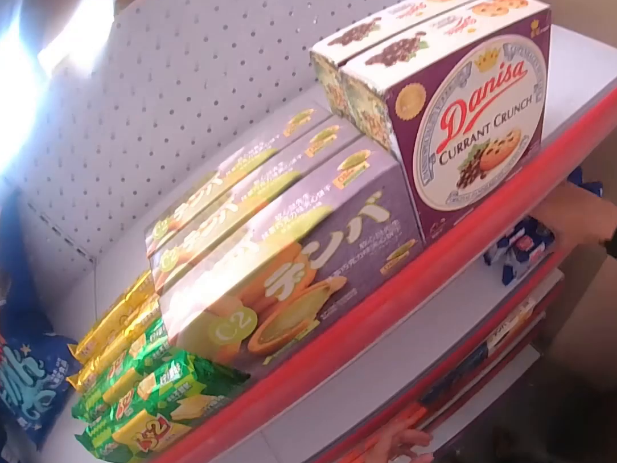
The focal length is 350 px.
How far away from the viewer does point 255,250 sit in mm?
165

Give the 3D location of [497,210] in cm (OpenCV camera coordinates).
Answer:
(14.0, -1.6, 23.3)

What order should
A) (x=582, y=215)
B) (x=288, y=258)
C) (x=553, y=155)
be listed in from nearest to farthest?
(x=288, y=258) → (x=553, y=155) → (x=582, y=215)

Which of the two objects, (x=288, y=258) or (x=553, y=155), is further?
(x=553, y=155)

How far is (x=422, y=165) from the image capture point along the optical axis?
6.84 inches

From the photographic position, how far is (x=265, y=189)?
186 mm

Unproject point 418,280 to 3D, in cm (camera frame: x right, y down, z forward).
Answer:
(7.6, 3.5, 23.6)

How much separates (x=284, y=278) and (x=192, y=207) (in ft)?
0.252

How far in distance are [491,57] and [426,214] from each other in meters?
0.101

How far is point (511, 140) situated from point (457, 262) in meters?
0.098

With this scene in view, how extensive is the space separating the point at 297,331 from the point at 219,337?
0.178ft

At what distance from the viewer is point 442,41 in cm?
13.9

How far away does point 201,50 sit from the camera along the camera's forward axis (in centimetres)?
34.2

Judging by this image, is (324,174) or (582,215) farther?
(582,215)

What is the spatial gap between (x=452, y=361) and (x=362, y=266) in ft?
1.219

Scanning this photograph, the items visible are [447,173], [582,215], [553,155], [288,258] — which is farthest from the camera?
[582,215]

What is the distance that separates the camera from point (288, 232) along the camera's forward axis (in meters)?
0.162

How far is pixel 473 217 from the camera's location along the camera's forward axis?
230 mm

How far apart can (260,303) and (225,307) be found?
21 mm

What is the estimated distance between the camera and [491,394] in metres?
1.215

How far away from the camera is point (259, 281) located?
0.546ft

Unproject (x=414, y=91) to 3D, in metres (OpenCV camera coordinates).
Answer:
(0.043, -0.061, 0.139)
